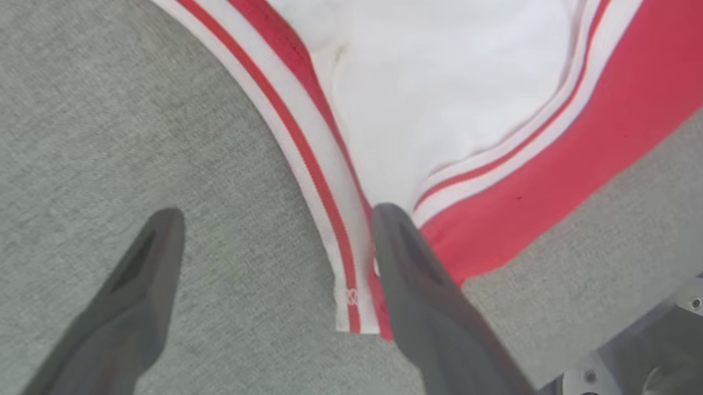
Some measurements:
Measured in 3D, the distance from the spot at pixel 425,63 to the spot at pixel 179,180 is 8.7cm.
From the lens, the spot at pixel 293,353 is about 17.4cm away.
The straight-line distance between the spot at pixel 648,364 and the spot at pixel 662,81 is 35.6cm.
The spot at pixel 46,326 has a depth from the camera of 15.2cm.
Depth comparison of the spot at pixel 234,258 and the spot at pixel 648,364: the farther is the spot at pixel 648,364.
From the lens, the spot at pixel 662,81 is about 17.6cm away.
A string stretched from the spot at pixel 293,353 to the spot at pixel 46,326 would measure 8.5cm.
